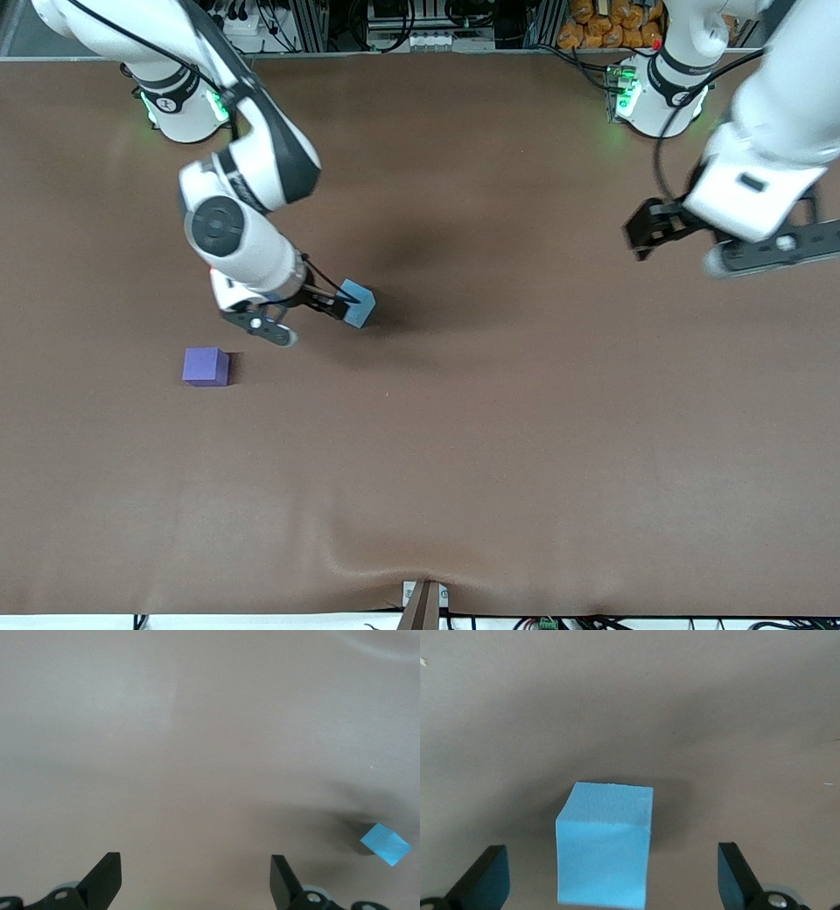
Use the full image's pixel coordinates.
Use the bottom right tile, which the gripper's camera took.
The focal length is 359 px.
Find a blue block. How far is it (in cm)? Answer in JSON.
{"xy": [605, 845], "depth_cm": 20.3}
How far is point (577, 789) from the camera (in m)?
0.251
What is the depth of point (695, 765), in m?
0.260
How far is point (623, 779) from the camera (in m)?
0.267
